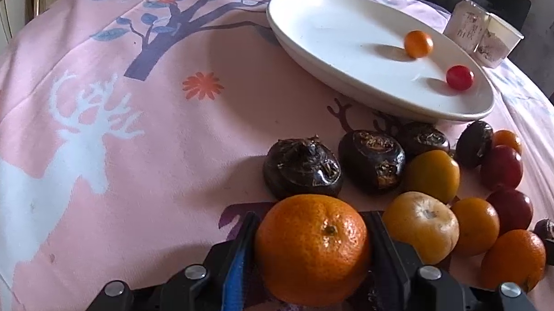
open gripper how much for the large orange mandarin at (312, 249)? Round it.
The width across the large orange mandarin at (312, 249) works out to 4cm.
What's the straight distance from the small orange fruit at (418, 43) over to the large orange mandarin at (312, 249)? Round it.
In the real scene, the small orange fruit at (418, 43) and the large orange mandarin at (312, 249) are separated by 28cm, point to point.
